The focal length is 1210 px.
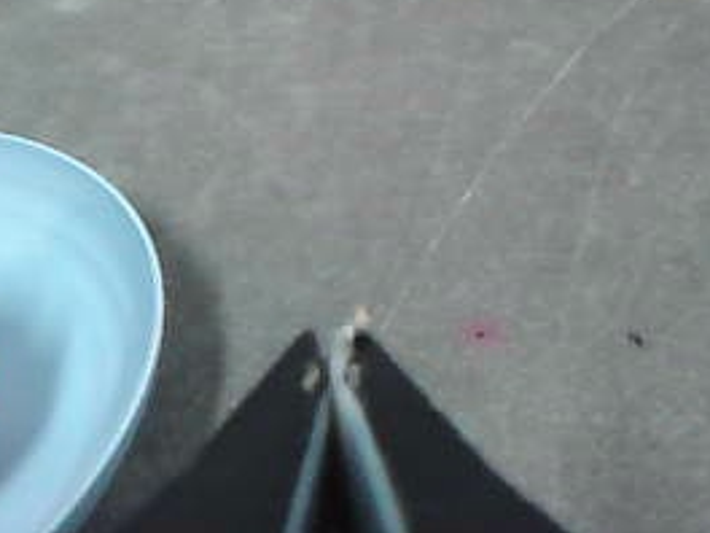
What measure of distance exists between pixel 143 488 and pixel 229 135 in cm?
13.7

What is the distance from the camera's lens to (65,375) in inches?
12.05

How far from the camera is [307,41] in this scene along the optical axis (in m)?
0.422

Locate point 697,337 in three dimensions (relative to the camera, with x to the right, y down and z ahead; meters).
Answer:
(0.082, 0.017, 0.297)

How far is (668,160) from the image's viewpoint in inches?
13.76

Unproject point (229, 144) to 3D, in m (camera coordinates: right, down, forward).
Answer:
(-0.039, -0.038, 0.379)

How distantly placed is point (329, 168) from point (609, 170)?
0.082 meters

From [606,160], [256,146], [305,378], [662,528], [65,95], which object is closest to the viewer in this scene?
[305,378]

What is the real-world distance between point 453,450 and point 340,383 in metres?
0.017

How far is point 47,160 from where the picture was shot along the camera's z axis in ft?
1.114

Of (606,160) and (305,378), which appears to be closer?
(305,378)

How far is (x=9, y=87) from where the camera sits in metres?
0.418

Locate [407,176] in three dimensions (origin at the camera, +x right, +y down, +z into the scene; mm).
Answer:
(16, -27, 357)

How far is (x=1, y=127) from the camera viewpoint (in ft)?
1.308

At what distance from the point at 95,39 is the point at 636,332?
237mm

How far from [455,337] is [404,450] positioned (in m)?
0.205

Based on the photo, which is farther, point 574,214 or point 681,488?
point 574,214

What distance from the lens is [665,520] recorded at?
26.0 centimetres

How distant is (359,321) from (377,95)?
105 mm

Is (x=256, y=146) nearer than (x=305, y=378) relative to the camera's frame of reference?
No

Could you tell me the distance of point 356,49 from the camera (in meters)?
0.414

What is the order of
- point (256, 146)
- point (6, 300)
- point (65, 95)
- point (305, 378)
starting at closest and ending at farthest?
point (305, 378)
point (6, 300)
point (256, 146)
point (65, 95)

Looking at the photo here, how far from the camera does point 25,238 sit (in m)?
0.339
